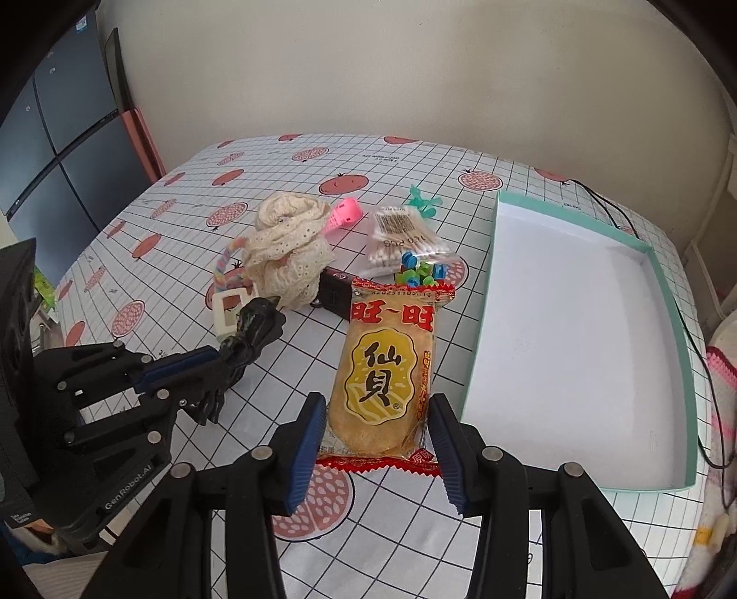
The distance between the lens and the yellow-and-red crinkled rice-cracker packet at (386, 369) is 113mm.
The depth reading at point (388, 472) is 164mm.
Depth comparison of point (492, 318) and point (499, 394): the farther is point (492, 318).
